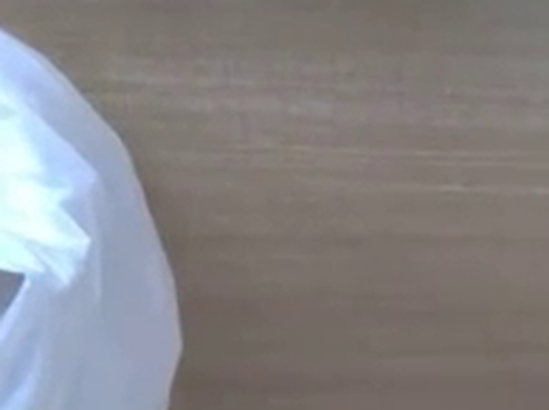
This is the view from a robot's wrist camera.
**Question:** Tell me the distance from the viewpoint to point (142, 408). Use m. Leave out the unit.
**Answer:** 0.488

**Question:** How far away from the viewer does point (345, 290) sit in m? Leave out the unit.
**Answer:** 0.511

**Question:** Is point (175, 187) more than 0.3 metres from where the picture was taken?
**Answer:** Yes.

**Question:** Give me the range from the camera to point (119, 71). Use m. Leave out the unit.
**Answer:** 0.444

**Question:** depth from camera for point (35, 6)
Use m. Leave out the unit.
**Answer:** 0.429

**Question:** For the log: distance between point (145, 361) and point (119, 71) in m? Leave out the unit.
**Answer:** 0.139

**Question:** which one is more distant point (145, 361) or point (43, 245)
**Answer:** point (145, 361)

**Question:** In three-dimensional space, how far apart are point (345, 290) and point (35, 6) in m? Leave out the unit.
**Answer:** 0.215

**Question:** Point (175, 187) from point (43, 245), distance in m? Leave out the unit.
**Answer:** 0.148

